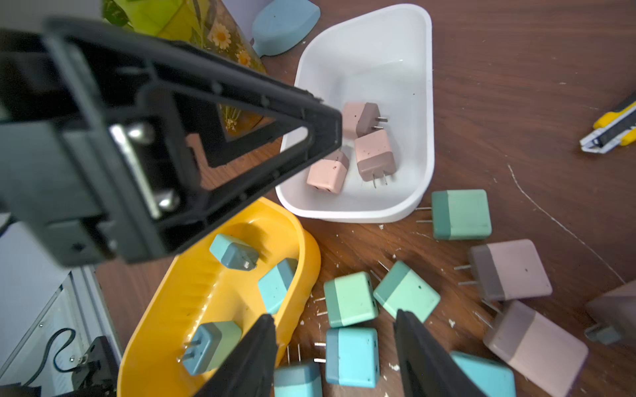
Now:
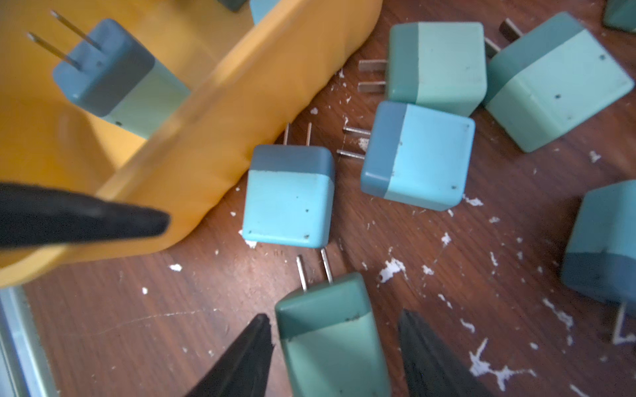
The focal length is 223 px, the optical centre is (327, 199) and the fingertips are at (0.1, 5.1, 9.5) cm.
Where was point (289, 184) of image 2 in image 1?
[293, 393]
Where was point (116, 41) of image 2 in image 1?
[206, 339]
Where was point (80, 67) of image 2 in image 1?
[193, 357]
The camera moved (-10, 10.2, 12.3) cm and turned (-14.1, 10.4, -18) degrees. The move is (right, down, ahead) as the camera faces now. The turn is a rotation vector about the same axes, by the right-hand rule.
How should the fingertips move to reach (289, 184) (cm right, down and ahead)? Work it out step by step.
Match in image 1: (293, 393)
Lens distortion: small, but non-square pixels can throw off triangulation
Depth by eye ≈ 11.2 cm
Right of the camera = (x - centre x) × depth / focal length = (289 - 327) × 11.2 / 223 = -1.9 cm
Down from the camera = (y - centre y) × depth / focal length = (184 - 199) × 11.2 / 223 = -0.8 cm
From the fingertips = (right, down, depth) - fingertips = (-1.9, -0.8, 11.2) - (0.1, 5.1, 9.5) = (-2.0, -5.9, 1.7) cm
Between the fingers? no
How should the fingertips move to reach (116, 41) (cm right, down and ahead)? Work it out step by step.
Match in image 1: (206, 339)
Lens distortion: small, but non-square pixels can throw off triangulation
Depth by eye ≈ 10.8 cm
Right of the camera ≈ -10.3 cm
Down from the camera ≈ -7.2 cm
From the fingertips = (right, down, depth) - fingertips = (-10.3, -7.2, 10.8) - (0.1, 5.1, 9.5) = (-10.4, -12.3, 1.3) cm
Between the fingers? no
